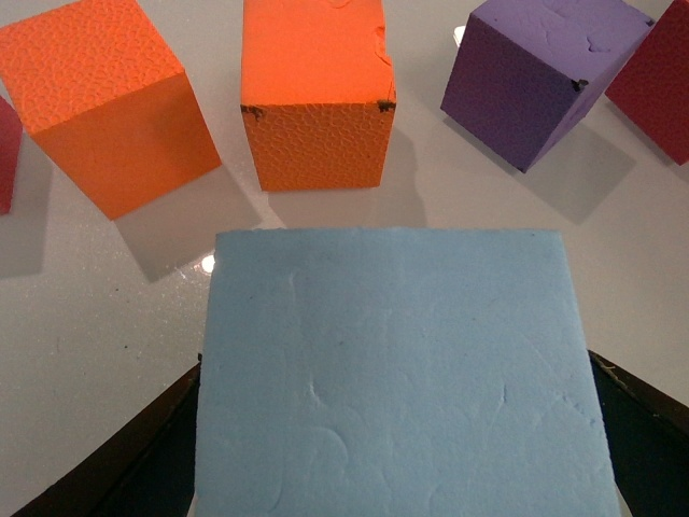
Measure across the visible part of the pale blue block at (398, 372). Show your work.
Real size: about 6.1 cm
Edges: (200, 372), (592, 372)
Size in the image = 592 - 200 = 392 px
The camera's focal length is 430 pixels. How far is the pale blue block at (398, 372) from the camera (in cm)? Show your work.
Distance = focal length * real size / size in the image = 430 * 6.1 / 392 = 6.7 cm
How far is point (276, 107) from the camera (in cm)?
15.5
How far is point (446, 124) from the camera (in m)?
0.235
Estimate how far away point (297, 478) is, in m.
0.060
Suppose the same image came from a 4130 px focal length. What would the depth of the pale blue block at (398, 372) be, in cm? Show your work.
Distance = focal length * real size / size in the image = 4130 * 6.1 / 392 = 64.3 cm
